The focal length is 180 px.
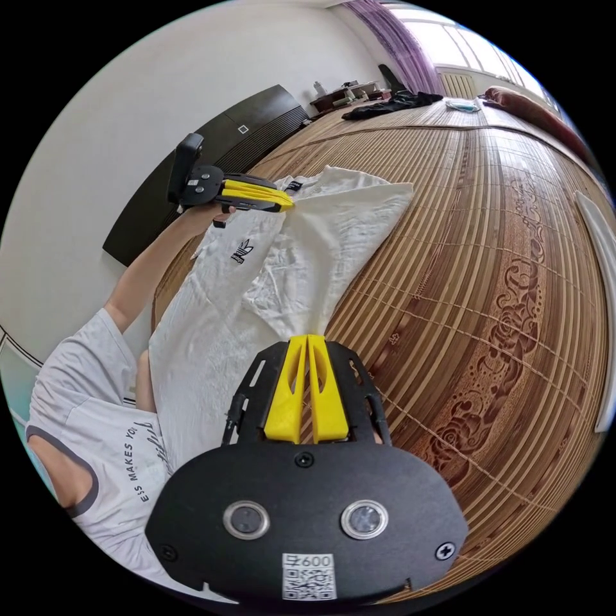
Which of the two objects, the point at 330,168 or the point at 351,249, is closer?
the point at 351,249

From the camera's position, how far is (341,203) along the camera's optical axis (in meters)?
0.303

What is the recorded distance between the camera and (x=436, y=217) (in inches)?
7.89

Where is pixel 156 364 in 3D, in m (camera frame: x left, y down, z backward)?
(0.610, 0.193, -0.561)

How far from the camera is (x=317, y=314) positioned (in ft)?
0.831

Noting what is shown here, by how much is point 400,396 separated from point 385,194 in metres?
0.307

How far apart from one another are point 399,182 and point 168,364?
0.809 meters

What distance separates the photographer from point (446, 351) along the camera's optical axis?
138 millimetres

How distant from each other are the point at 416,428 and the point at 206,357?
422 mm

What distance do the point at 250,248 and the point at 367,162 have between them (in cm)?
37.5

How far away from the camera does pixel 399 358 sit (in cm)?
17.3

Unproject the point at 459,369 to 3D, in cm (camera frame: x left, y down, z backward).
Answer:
(-13.2, 4.7, -12.1)

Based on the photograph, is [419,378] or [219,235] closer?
[419,378]

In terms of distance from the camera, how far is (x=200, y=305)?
0.490 meters

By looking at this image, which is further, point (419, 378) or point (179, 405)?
point (179, 405)

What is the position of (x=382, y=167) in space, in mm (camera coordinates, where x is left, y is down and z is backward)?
(-164, -331, -299)

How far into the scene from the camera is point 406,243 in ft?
0.726

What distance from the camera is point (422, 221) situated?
0.213m

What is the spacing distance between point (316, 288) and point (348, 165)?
0.376 metres

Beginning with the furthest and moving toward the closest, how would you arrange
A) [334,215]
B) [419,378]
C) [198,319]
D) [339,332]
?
[198,319] > [334,215] > [339,332] > [419,378]

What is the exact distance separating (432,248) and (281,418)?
25.2 centimetres

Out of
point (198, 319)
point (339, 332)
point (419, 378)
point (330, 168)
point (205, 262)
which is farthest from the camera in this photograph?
point (205, 262)

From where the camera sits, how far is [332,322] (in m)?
0.251
